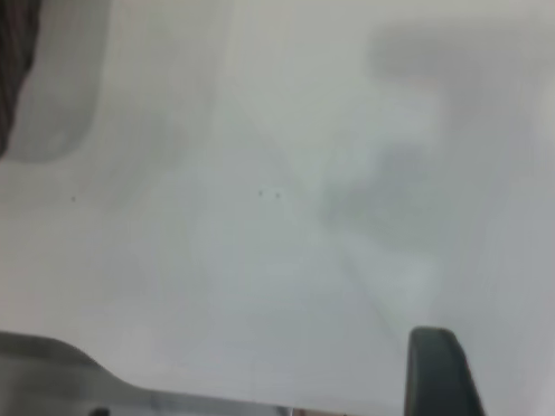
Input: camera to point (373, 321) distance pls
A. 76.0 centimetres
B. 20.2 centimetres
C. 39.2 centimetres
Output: C.
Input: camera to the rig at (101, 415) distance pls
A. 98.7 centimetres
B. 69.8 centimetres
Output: B.
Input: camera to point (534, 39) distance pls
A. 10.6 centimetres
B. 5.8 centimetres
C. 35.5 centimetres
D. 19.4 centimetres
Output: C.
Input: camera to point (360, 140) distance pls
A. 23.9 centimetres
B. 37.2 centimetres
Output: B.
